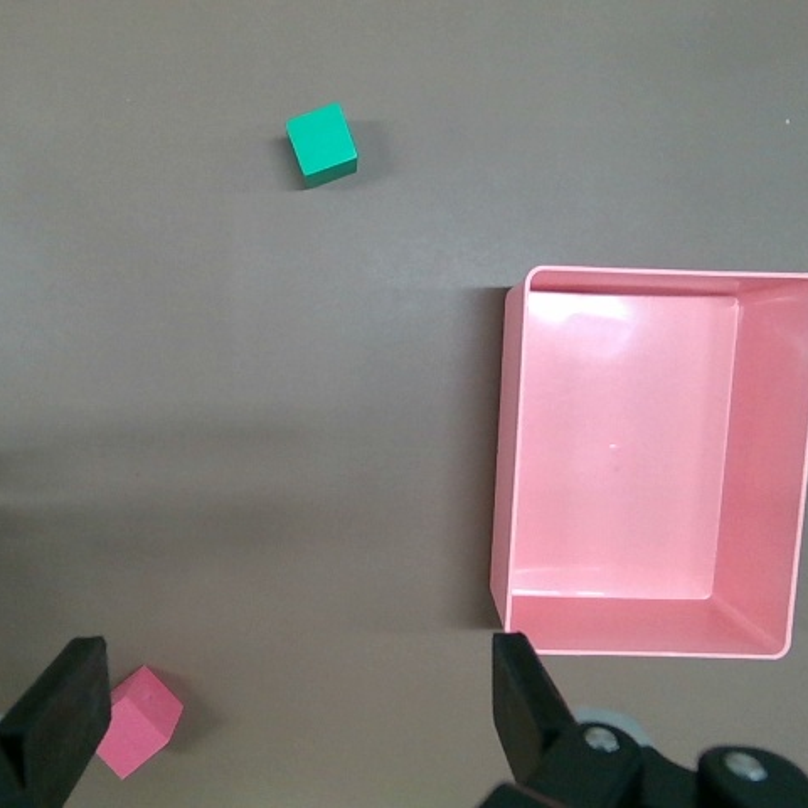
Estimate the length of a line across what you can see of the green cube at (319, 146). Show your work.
Actual span ≈ 4.8 cm
Endpoints: (297, 154), (350, 135)
Span in pixels = √((350 − 297)² + (154 − 135)²) = 56 px
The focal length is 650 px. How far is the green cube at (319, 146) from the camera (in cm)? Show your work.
Distance from the camera = focal length × actual span / span in pixels = 650 × 4.8 / 56 = 55.7 cm
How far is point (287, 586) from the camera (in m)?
0.64
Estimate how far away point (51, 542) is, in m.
0.64
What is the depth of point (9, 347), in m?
0.61
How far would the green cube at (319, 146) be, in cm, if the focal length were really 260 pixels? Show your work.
Distance from the camera = focal length × actual span / span in pixels = 260 × 4.8 / 56 = 22.3 cm
